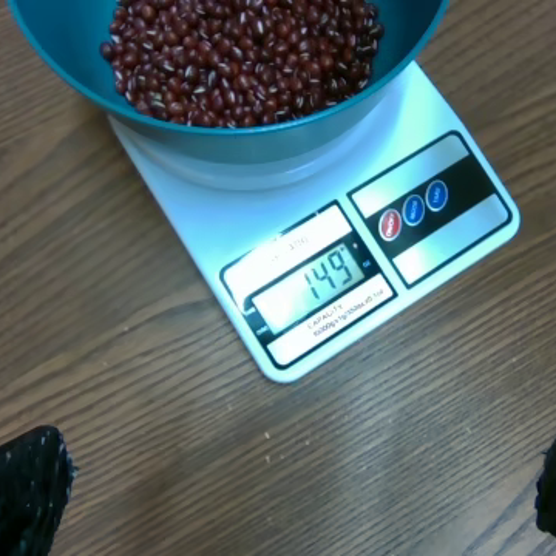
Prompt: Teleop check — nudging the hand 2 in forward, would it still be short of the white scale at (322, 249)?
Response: yes

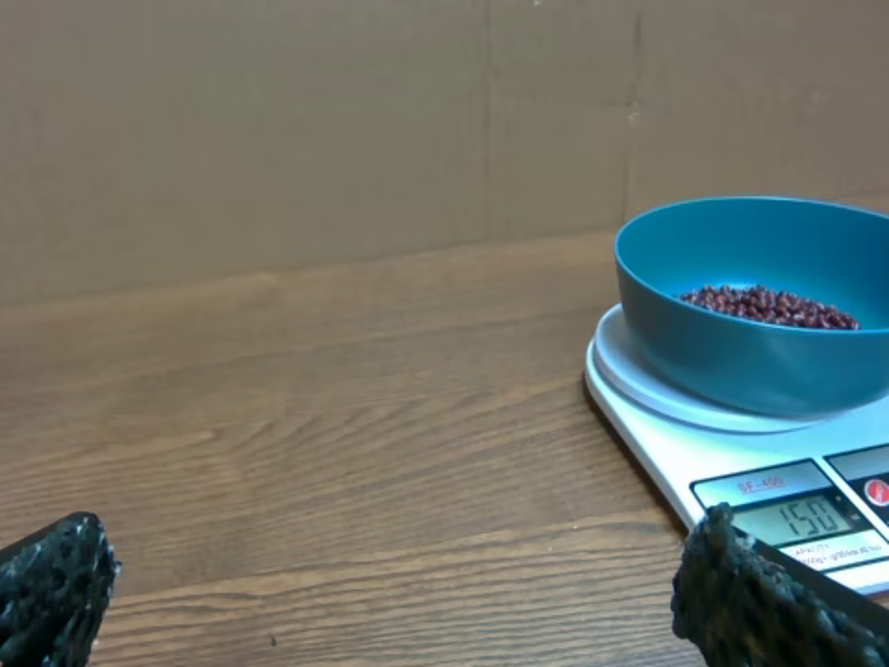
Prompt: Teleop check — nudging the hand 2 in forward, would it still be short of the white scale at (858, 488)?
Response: yes

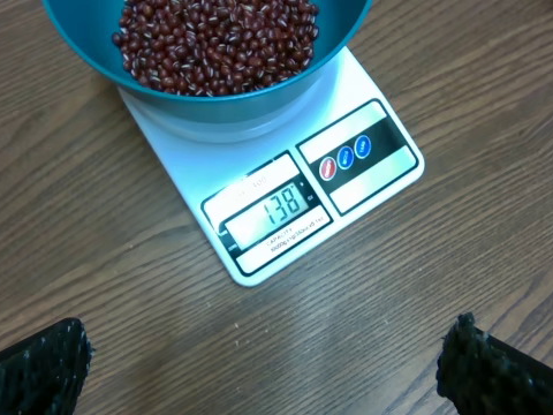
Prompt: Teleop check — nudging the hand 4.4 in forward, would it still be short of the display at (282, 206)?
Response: yes

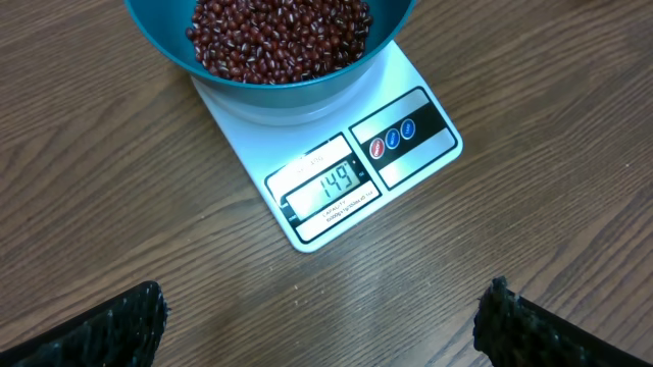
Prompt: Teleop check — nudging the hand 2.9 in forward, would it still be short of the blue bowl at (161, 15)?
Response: yes

